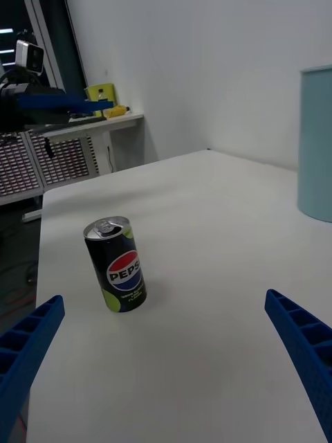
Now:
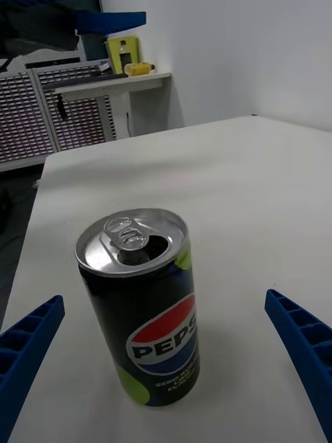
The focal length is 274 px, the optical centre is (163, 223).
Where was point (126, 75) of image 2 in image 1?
[105, 118]
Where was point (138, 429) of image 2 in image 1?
[116, 321]
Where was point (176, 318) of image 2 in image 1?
[127, 260]
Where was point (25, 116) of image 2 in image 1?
[12, 155]
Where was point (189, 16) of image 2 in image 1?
[154, 72]
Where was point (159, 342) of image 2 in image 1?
[121, 271]
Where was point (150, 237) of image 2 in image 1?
[114, 227]
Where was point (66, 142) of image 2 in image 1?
[51, 178]
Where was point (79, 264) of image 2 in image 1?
[85, 238]
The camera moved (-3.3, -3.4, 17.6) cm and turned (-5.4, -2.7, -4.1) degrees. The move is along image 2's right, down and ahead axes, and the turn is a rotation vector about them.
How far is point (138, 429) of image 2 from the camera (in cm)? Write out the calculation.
Same point in image 1: (116, 321)
Lens distortion: too large to triangulate
Depth ≈ 14.7 cm
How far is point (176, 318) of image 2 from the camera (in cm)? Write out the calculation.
Same point in image 1: (127, 260)
Lens distortion: small
Corrected for the turn = (127, 260) rotated by (5.4, 2.7, 4.1) degrees = (139, 232)
Disparity in y = 232 - 318 = -86 px
Pixels from centre = 232 - 223 = 9 px
Depth = (focal length · move down - pixels from centre · move ahead) / disparity = (274 · (-3.4) - 9 · 17.6) / (-86) = (-931.6 - 158.4) / (-86) = -1090 / (-86) = 12.7 cm
